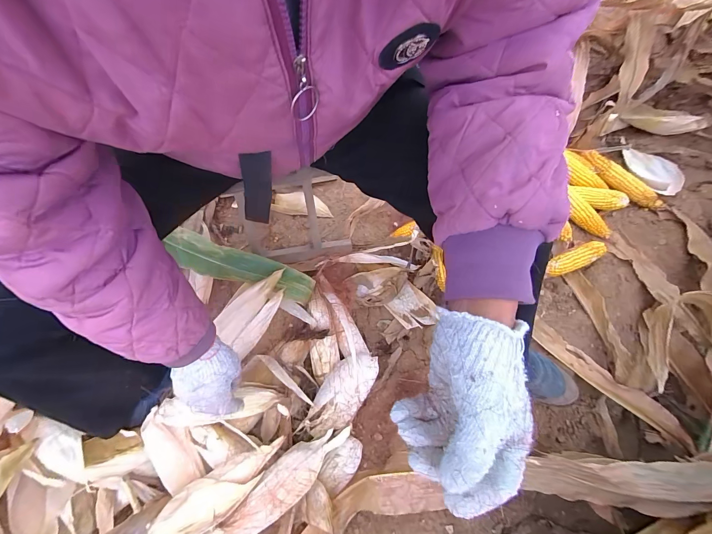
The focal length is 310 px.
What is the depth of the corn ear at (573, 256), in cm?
69.3
